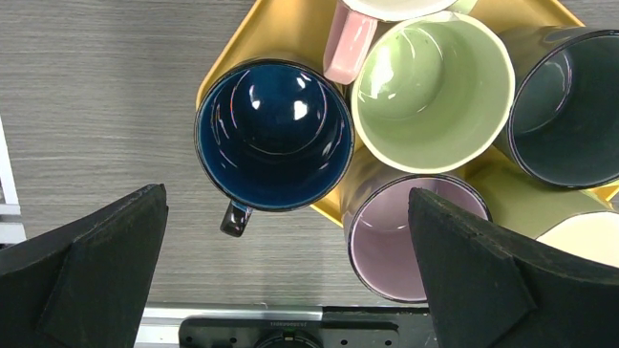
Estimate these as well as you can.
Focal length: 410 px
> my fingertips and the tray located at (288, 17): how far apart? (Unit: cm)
approx. 17.9 cm
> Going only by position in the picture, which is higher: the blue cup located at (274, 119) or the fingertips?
the blue cup located at (274, 119)
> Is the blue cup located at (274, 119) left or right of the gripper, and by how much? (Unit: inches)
0.4 in to the left
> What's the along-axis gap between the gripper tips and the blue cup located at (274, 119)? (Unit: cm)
approx. 12.9 cm
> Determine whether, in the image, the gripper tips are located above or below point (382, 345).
above
